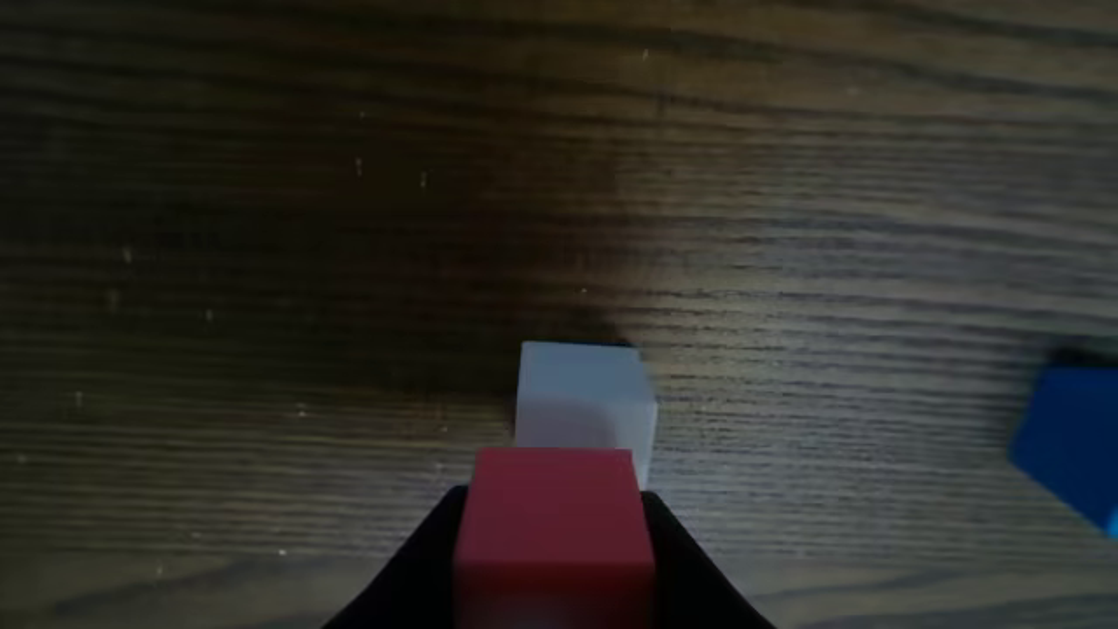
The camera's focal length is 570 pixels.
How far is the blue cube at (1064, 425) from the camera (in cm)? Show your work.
Actual size: about 2.9 cm
Opposite edges: (1064, 367), (1064, 500)
Size in pixels = 500 - 367 = 133 px
Depth = focal length * actual size / size in pixels = 570 * 2.9 / 133 = 12.4 cm
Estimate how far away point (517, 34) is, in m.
0.108
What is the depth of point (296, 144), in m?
0.113
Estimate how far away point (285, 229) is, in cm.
11.9
